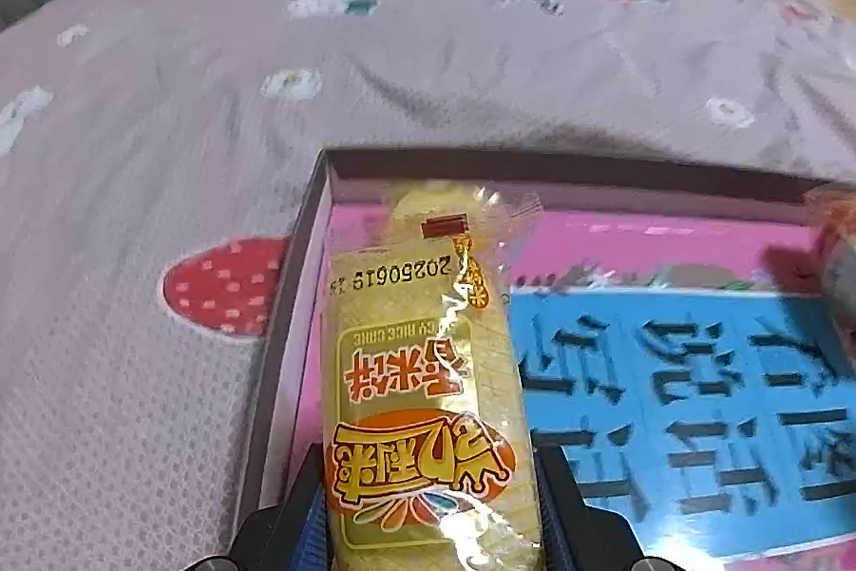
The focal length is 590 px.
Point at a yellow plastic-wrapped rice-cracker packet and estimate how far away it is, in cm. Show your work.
Pixel: (427, 440)
Opposite edges: (324, 423), (524, 422)
Size in pixels = √((524 - 324)² + (423 - 422)²) = 200 px
Real size ≈ 3.7 cm
Distance from the camera = focal length · real size / size in pixels = 590 · 3.7 / 200 = 10.9 cm
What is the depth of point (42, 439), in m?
0.170
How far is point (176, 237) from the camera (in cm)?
24.1
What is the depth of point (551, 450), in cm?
10.8
